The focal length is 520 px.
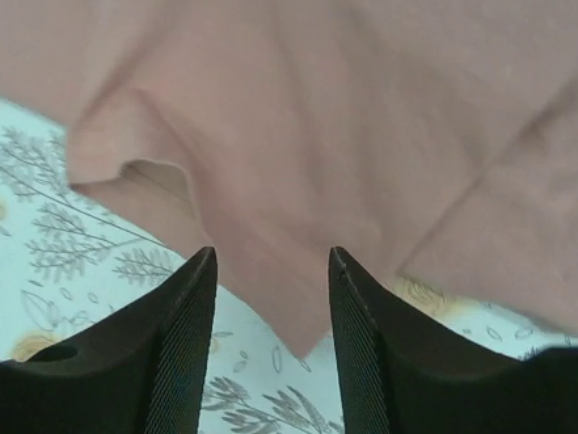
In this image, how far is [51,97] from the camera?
0.245 meters

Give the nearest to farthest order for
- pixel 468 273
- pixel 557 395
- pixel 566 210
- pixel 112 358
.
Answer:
pixel 557 395 → pixel 112 358 → pixel 566 210 → pixel 468 273

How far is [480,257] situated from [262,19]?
0.138m

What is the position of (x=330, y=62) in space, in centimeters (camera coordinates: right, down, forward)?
(1.8, -6.6, 21.8)

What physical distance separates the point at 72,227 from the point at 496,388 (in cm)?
25.1

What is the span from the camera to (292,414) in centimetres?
25.2

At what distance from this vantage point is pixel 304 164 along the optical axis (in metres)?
0.226

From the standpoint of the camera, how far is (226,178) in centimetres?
23.4

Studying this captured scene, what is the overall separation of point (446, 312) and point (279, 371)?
83 mm

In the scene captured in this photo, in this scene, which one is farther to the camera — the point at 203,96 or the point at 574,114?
the point at 203,96

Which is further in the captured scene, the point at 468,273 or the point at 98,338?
the point at 468,273

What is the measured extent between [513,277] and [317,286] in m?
0.082

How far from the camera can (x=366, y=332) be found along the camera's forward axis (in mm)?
89

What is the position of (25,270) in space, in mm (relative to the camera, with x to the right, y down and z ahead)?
(-139, 28, 269)

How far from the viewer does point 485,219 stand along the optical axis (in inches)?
8.45

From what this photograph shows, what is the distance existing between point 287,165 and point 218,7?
0.078 metres

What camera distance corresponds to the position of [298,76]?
0.725 feet

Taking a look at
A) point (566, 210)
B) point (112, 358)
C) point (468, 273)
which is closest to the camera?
point (112, 358)

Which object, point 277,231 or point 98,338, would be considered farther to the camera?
point 277,231

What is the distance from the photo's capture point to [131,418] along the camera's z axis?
0.215ft

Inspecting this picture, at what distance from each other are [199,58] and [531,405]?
0.217 meters

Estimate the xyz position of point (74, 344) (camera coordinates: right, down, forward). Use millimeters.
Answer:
(-33, 20, 80)

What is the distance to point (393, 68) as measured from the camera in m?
0.216
